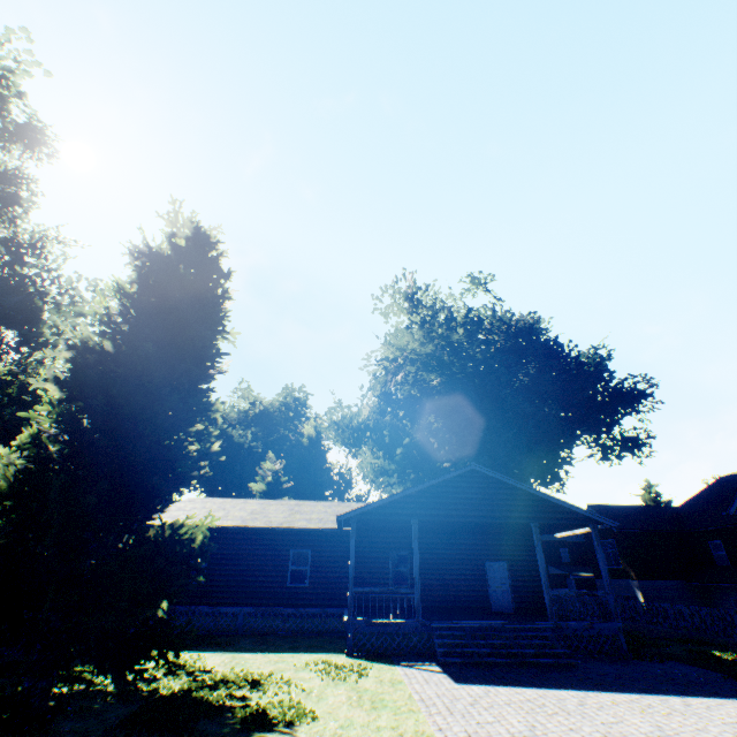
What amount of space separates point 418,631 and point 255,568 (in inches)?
349

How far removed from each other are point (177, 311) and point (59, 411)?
375 centimetres

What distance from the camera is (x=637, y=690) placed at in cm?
949

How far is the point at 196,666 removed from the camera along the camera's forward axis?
35.7 feet

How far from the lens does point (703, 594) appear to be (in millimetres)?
27078

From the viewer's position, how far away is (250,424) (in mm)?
70688

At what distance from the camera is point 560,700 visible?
8.56 meters

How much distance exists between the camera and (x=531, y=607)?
18.1m

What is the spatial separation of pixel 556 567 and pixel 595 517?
4049cm

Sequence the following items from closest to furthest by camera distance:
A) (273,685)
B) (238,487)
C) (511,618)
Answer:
(273,685)
(511,618)
(238,487)

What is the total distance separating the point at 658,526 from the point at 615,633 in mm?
21135

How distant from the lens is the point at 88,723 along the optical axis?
6.82 meters

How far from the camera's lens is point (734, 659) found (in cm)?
1358

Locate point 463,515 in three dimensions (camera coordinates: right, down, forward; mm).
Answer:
(3924, 6064, 15219)

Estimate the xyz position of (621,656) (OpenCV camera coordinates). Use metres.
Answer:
(9.08, 10.37, 13.24)

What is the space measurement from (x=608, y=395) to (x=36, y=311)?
5071 cm

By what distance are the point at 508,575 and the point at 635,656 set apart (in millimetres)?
5939

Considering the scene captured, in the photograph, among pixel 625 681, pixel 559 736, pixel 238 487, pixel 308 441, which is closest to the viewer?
pixel 559 736

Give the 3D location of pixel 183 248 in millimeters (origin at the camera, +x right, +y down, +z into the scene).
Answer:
(-6101, -3972, 12164)

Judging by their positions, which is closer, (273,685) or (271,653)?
(273,685)

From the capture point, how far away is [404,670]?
36.1ft

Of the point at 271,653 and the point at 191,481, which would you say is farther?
the point at 271,653

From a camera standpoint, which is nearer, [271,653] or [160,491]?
[160,491]
